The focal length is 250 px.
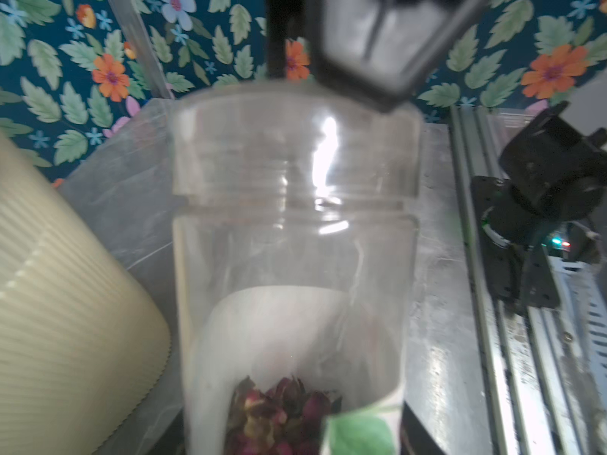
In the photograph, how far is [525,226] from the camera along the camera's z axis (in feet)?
1.00

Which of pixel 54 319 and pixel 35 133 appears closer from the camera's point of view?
pixel 54 319

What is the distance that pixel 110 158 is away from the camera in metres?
0.52

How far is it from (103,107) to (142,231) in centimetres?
35.6

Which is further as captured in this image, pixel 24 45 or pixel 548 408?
pixel 24 45

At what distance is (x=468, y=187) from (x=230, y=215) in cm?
47.1

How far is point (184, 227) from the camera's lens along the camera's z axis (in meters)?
0.07

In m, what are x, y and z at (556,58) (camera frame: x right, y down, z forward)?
(0.460, -0.286, 0.470)

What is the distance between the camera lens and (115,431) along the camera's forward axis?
0.25m

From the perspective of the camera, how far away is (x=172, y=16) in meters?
0.57

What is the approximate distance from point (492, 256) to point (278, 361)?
375 mm

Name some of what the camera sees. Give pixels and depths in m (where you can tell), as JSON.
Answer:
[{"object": "white label", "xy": [282, 323]}, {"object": "clear lid", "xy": [294, 134]}, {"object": "moldy dried flower tea", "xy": [282, 417], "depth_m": 0.056}]

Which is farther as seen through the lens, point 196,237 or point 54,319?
point 54,319

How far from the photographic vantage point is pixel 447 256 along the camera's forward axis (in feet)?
1.17

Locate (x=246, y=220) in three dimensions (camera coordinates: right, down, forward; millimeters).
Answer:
(-14, -2, 60)

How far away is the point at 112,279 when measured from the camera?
213 millimetres

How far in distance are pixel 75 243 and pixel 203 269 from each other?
0.583 ft

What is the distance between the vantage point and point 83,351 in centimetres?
19.6
